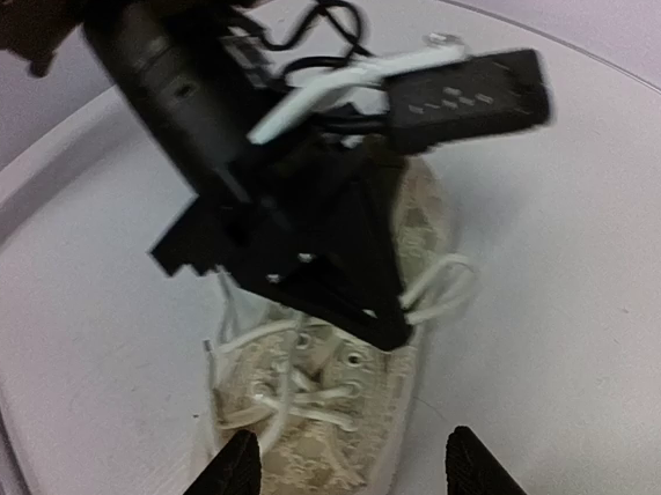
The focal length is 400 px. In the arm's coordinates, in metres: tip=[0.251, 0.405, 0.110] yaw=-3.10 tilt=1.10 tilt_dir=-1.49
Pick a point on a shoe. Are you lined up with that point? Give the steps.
Shoe: at (324, 399)
Going straight down, the gripper lands at: (371, 465)
Offset right in the picture ≈ -0.020 m
Offset up in the picture ≈ 0.029 m
Picture right, in the arm's axes = (cos(yaw), sin(yaw)) = (cos(-3.10), sin(-3.10)) = (-0.999, -0.042)
Picture up, in the arm's axes = (-sin(yaw), cos(yaw)) = (0.042, -0.999)
Move = offset right × picture right + offset up × picture up = -0.020 × (-0.999, -0.042) + 0.029 × (0.042, -0.999) = (0.021, -0.028) m
New position = tip + move = (0.251, 0.405) + (0.021, -0.028) = (0.272, 0.377) m
Distance to move = √(0.021² + (-0.028)²) = 0.035 m
Lined up (within 0.02 m)? 0.035 ≥ 0.02, so no
